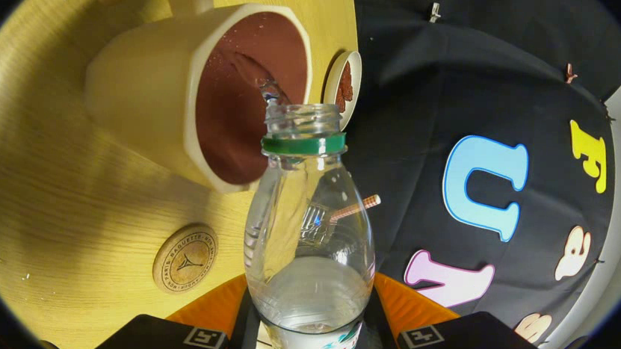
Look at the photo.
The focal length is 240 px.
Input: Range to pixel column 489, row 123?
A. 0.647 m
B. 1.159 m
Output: A.
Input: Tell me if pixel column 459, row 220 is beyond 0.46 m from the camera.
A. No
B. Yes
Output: B.
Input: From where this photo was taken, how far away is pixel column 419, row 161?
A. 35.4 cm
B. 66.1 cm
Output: B.
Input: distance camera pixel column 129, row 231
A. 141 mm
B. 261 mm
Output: A.
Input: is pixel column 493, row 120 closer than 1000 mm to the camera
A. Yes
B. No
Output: A.
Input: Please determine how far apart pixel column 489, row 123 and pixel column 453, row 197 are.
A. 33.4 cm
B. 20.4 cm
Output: A.
